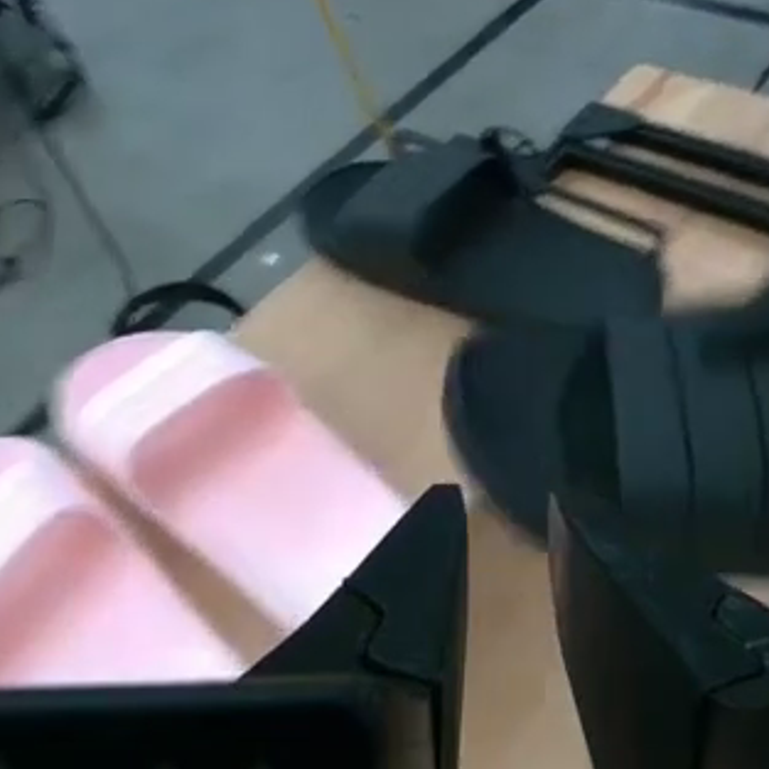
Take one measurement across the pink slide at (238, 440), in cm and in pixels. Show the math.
Physical span: about 9.0 cm
Endpoints: (157, 527), (288, 387)
Span in the image = sqrt((288 - 157)^2 + (527 - 387)^2) = 192 px
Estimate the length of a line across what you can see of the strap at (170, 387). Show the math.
Physical span: about 8.5 cm
Endpoints: (86, 448), (230, 344)
Span in the image = sqrt((230 - 86)^2 + (448 - 344)^2) = 178 px
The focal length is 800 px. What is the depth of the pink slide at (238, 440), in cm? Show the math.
Depth = focal length * physical span / span in the image = 800 * 9.0 / 192 = 37.5 cm
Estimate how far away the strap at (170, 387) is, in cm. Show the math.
Depth = focal length * physical span / span in the image = 800 * 8.5 / 178 = 38.2 cm
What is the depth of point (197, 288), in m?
1.784
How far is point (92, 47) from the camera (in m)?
2.868
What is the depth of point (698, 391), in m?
0.248
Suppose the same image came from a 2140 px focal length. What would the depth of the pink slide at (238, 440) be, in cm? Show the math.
Depth = focal length * physical span / span in the image = 2140 * 9.0 / 192 = 100.3 cm
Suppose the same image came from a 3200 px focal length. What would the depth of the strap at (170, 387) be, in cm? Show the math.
Depth = focal length * physical span / span in the image = 3200 * 8.5 / 178 = 152.8 cm
